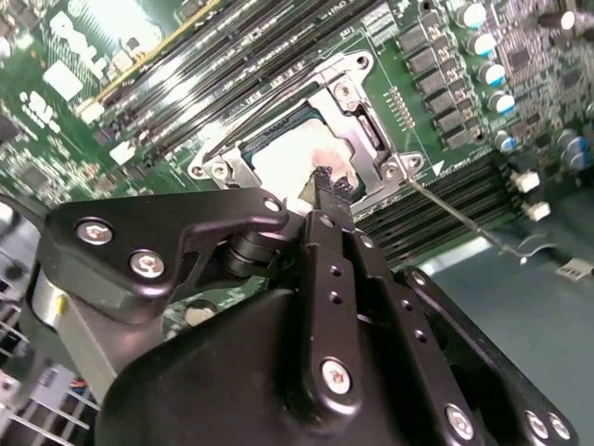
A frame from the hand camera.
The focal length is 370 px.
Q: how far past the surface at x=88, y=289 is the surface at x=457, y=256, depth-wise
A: approximately 14.5 cm
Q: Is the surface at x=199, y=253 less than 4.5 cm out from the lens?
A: no
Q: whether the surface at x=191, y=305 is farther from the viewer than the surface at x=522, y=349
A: yes
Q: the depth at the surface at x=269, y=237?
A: approximately 10.8 cm
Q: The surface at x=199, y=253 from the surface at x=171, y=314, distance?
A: approximately 16.9 cm
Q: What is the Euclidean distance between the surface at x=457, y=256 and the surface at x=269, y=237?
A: approximately 14.6 cm
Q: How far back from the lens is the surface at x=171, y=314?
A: approximately 24.5 cm
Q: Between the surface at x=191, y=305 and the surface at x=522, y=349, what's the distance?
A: approximately 18.2 cm
